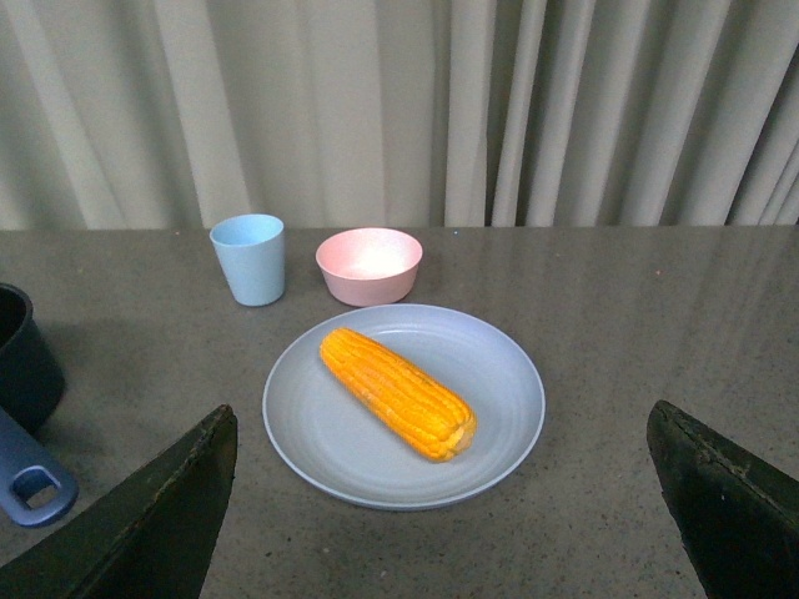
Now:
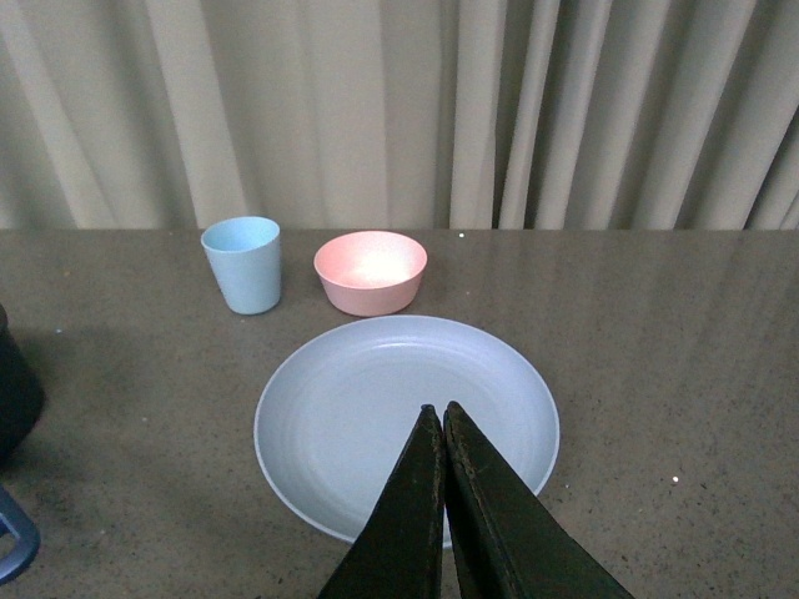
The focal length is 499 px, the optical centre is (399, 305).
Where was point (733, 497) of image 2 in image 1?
hidden
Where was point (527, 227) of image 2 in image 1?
[518, 224]
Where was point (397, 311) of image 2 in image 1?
[395, 301]
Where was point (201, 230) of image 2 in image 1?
[207, 229]
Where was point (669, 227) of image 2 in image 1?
[654, 222]
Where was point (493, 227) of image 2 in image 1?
[486, 224]
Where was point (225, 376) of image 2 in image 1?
[233, 362]
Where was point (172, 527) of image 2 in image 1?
hidden
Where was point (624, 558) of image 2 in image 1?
[604, 516]
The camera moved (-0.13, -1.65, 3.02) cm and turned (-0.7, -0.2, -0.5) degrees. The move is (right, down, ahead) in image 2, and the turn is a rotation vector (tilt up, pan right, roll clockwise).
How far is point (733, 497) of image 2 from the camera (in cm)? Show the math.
Same point in image 1: hidden, so can't triangulate
Estimated depth ≈ 33.9 cm
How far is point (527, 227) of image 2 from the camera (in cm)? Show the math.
Same point in image 1: (518, 224)
Lens distortion: small
With the camera's turn undone = (518, 224) rotated by (0.7, 0.2, 0.5) degrees = (521, 219)
Shift in y = 219 − 227 = -8 px, too small to triangulate
Estimated depth ≈ 70.8 cm
